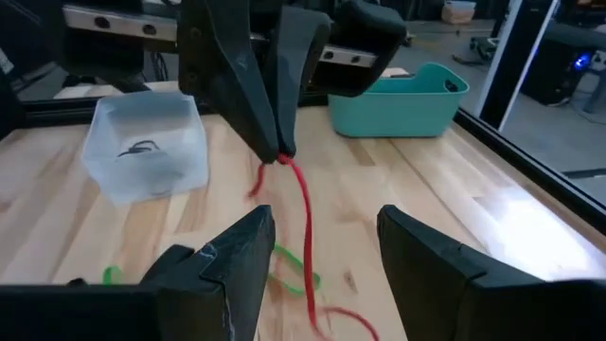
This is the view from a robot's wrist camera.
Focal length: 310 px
Question: Could you tell me how long the teal basket near (407, 107) is in the real world?
[A] 8.5 cm [B] 13.0 cm [C] 19.8 cm [D] 5.6 cm
Answer: [C] 19.8 cm

Question: Let me know the depth of the teal basket near (407, 107).
[A] 43.5 cm [B] 21.8 cm
Answer: [A] 43.5 cm

